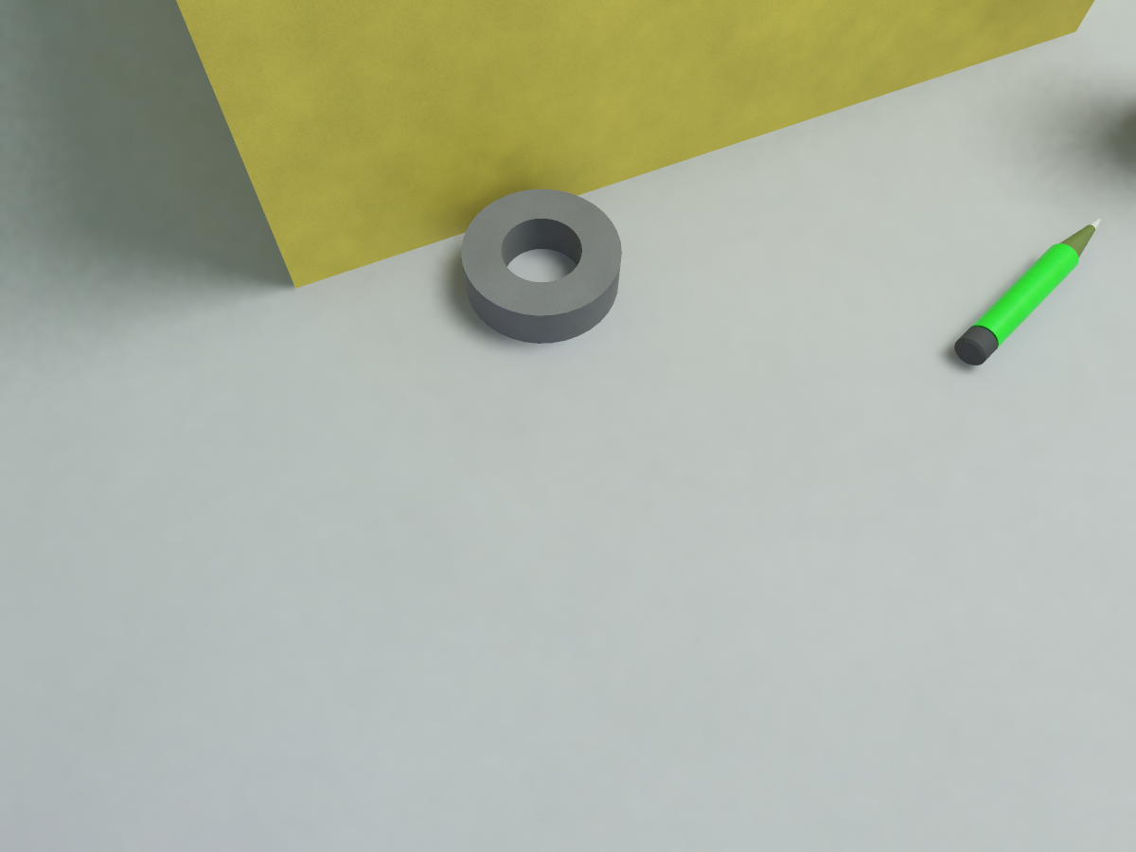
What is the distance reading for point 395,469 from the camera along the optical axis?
0.33 m

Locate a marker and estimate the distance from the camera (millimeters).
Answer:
[1022, 298], 353 millimeters

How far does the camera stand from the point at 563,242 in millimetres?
370

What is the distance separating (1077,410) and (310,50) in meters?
0.30

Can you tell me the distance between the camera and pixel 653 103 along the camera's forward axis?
364 mm

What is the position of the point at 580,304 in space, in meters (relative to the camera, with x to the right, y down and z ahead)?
(0.005, -0.046, 0.341)

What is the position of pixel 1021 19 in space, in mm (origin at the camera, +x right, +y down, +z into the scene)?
(213, -191, 421)

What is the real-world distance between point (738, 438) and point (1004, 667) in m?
0.12

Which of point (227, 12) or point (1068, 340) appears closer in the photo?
point (227, 12)

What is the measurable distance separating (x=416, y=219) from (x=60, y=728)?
22.0 cm

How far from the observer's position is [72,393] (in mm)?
341

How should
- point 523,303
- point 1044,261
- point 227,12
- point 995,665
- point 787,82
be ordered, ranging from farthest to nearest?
point 787,82 > point 1044,261 > point 523,303 > point 995,665 > point 227,12

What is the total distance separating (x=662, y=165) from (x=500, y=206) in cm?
8.3

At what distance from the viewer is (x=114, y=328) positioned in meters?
0.36

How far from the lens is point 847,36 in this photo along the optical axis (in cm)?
38.0

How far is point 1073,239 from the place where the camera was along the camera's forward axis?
37.1 cm

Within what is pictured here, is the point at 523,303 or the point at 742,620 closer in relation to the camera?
the point at 742,620

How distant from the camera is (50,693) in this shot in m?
0.29
